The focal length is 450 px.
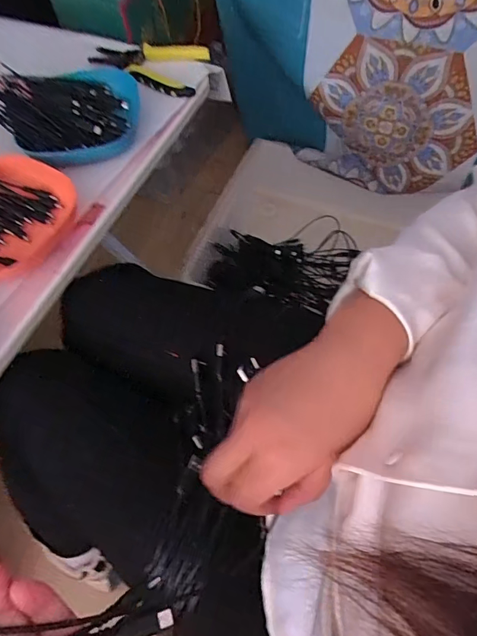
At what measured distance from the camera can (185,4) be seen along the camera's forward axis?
882 mm

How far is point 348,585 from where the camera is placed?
19.9 centimetres

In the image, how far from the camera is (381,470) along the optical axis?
9.25 inches

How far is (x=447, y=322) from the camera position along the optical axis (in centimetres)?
28.4

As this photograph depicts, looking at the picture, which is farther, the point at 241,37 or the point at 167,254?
the point at 167,254

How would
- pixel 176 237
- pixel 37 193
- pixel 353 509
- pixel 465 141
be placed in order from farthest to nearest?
pixel 176 237, pixel 465 141, pixel 37 193, pixel 353 509

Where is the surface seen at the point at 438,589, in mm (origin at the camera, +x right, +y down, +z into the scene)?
(81, 109, 182)

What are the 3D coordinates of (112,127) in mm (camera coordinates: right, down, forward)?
(-142, -215, 509)

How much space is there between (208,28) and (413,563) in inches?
41.28

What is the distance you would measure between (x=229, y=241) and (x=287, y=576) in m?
0.68

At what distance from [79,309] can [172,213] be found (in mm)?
637

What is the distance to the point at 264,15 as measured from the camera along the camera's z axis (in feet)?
2.43

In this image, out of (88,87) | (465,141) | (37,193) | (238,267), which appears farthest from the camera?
(238,267)

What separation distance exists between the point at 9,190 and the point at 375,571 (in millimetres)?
473

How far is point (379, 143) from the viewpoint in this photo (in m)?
0.82

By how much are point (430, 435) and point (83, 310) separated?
1.190 feet

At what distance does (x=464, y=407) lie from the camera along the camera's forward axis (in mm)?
225

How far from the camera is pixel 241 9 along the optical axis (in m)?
0.75

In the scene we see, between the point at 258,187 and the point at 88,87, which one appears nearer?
the point at 88,87

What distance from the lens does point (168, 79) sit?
1.789ft

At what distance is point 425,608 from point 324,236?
87.2 cm

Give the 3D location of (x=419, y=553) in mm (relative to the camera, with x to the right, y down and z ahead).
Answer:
(78, 101, 194)
